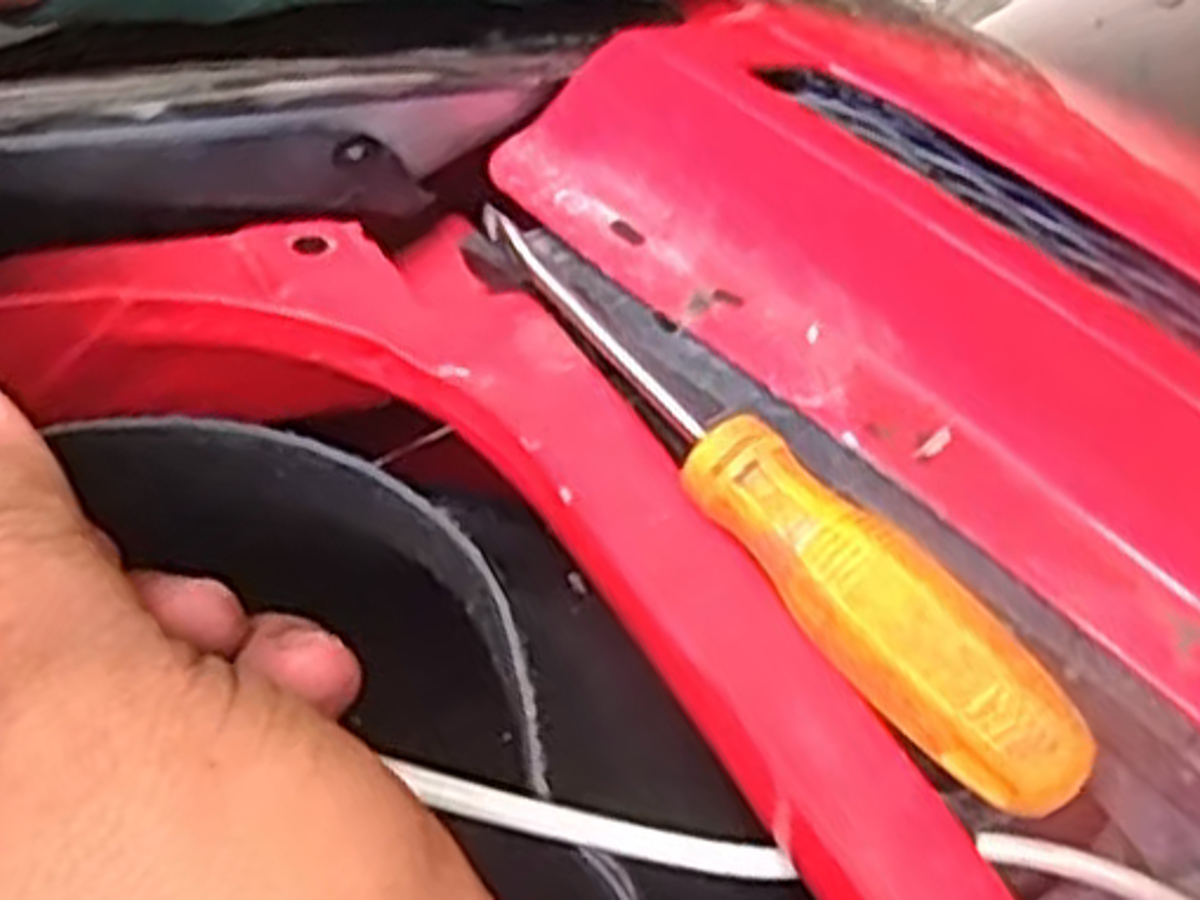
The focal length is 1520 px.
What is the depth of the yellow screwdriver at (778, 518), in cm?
28.8
